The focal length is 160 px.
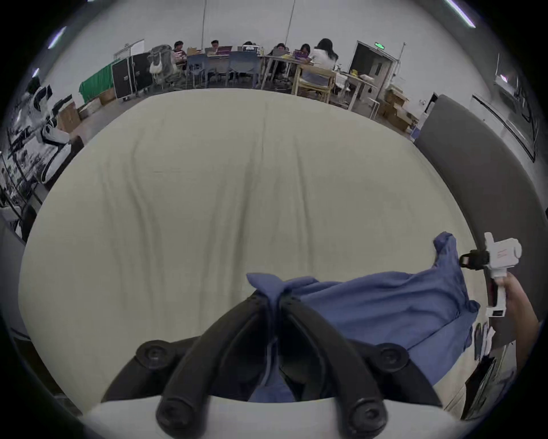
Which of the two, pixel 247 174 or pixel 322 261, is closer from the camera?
pixel 322 261

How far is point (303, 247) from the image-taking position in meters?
0.247

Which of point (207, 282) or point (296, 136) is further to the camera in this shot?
point (296, 136)

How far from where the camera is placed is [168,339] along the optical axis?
0.473 ft

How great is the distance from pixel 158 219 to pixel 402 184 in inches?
25.77

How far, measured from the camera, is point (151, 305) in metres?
0.162

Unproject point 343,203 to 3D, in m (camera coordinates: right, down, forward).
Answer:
(0.143, -0.036, 0.314)

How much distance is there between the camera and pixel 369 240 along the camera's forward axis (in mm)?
275

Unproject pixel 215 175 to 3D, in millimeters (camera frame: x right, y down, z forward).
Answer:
(-118, -89, 303)

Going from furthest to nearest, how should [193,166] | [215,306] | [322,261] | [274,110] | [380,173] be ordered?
[274,110] > [380,173] > [193,166] > [322,261] > [215,306]

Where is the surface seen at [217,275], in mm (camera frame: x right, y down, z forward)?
(-77, 75, 205)

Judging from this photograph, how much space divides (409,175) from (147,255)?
31.40 inches

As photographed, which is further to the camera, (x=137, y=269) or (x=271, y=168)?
(x=271, y=168)

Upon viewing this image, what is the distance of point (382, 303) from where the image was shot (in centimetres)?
16.3

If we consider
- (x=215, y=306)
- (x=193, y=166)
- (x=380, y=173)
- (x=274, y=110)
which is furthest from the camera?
(x=274, y=110)

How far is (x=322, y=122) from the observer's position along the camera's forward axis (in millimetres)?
556

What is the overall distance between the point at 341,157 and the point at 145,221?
1.615 feet

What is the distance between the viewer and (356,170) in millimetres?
392

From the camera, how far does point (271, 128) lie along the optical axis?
447 mm

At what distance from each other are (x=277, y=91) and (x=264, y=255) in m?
3.593

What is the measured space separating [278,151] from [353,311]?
1.199 feet

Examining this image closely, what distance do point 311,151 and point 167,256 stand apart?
0.405m

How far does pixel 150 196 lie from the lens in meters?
0.254
